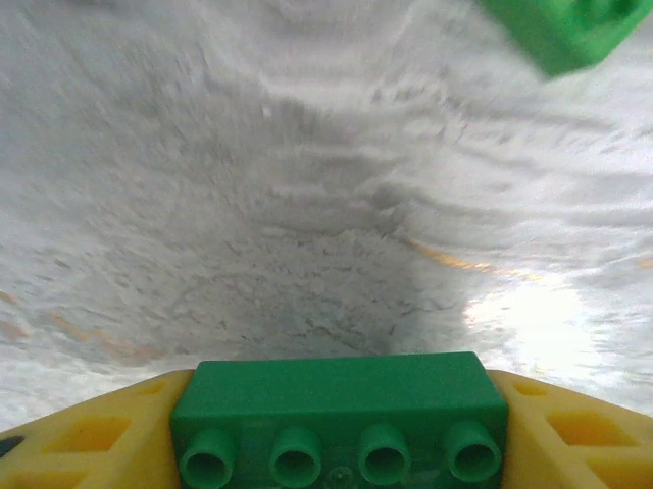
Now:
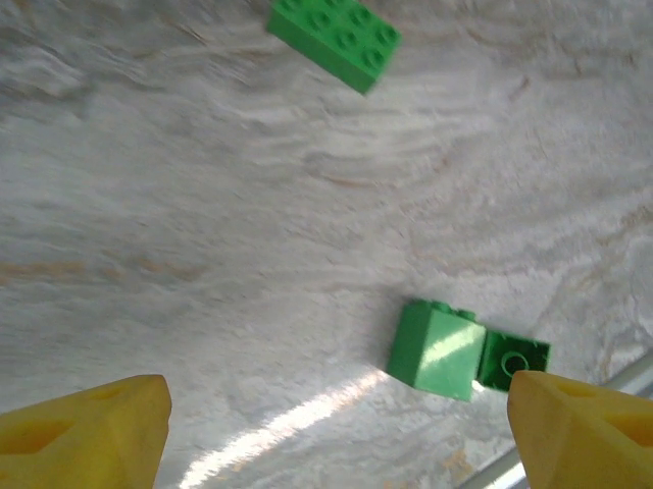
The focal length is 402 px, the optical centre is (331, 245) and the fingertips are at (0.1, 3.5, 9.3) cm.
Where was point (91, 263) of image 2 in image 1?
out of view
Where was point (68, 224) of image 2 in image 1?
out of view
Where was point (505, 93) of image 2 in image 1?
out of view
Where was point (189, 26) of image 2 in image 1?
out of view
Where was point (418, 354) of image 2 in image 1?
out of view
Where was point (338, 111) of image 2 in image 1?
[474, 107]
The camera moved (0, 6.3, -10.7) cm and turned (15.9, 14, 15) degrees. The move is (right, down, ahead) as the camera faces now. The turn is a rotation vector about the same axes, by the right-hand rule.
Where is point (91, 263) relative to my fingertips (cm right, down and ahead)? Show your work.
Match in image 1: out of view, so can't triangulate
Depth ≈ 17.9 cm
Right of the camera = (x − centre x) × depth ÷ focal length = (91 − 331) × 17.9 ÷ 402 = -10.7 cm
Down from the camera = (y − centre y) × depth ÷ focal length = (263 − 245) × 17.9 ÷ 402 = 0.8 cm
Offset = (right, down, depth) − fingertips = (-10.7, 0.8, 17.9) − (0.1, 3.5, 9.3) = (-10.8, -2.7, 8.6) cm
If I closed now, would that point be between the fingertips? no
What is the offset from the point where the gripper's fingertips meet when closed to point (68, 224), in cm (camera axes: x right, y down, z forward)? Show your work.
Match in image 1: out of view, so can't triangulate
Depth ≈ 17.7 cm
Right of the camera = (x − centre x) × depth ÷ focal length = (68 − 331) × 17.7 ÷ 402 = -11.6 cm
Down from the camera = (y − centre y) × depth ÷ focal length = (224 − 245) × 17.7 ÷ 402 = -0.9 cm
Offset = (right, down, depth) − fingertips = (-11.6, -0.9, 17.7) − (0.1, 3.5, 9.3) = (-11.7, -4.4, 8.4) cm
If I closed now, would that point be between the fingertips? no
